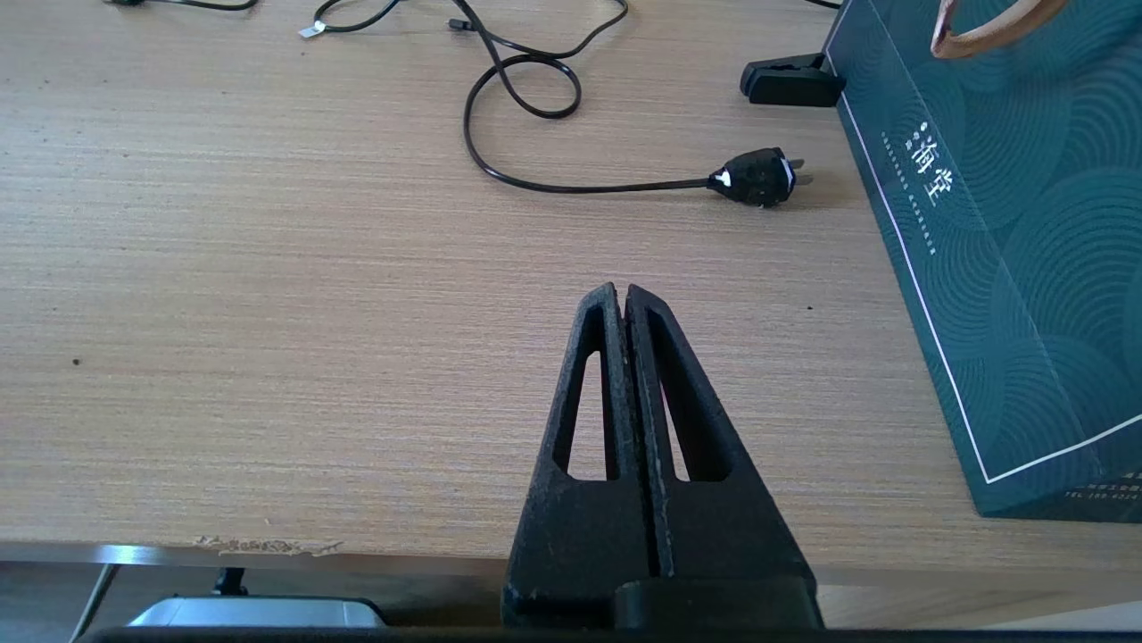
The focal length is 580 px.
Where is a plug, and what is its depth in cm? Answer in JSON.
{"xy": [755, 179], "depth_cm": 33.2}
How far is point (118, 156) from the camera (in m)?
0.346
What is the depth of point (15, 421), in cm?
26.3
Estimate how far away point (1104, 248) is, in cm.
20.9
